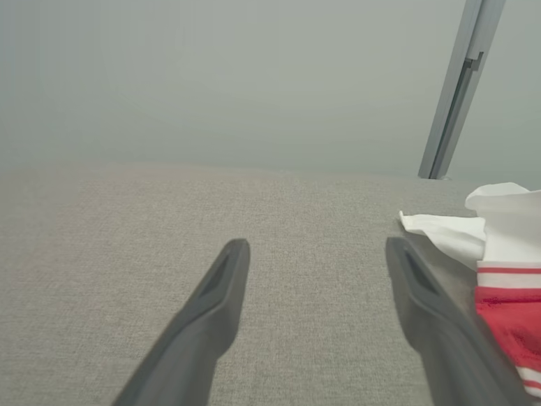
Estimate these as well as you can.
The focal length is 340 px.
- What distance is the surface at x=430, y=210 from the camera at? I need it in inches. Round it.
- Approximately 14 in.
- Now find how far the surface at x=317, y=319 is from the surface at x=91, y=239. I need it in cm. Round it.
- 20 cm or so.
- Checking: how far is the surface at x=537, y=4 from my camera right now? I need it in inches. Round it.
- Depth: 22 in.
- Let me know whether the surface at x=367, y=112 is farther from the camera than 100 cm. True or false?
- false
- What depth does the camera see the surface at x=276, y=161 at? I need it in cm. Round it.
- It's 72 cm away.
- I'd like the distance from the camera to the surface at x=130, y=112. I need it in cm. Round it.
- 69 cm from the camera.
